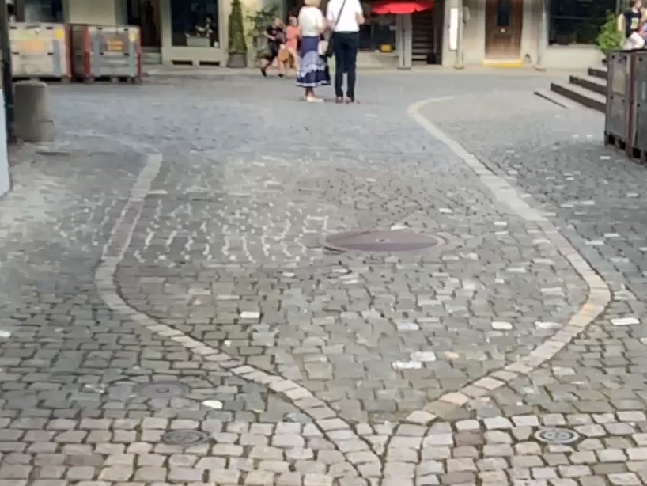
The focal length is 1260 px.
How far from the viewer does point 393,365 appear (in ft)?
15.2

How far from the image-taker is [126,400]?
13.9 feet

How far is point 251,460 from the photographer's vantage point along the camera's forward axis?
3.78 meters

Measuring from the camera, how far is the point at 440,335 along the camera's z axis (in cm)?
494

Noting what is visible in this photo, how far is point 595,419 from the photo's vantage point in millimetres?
4038
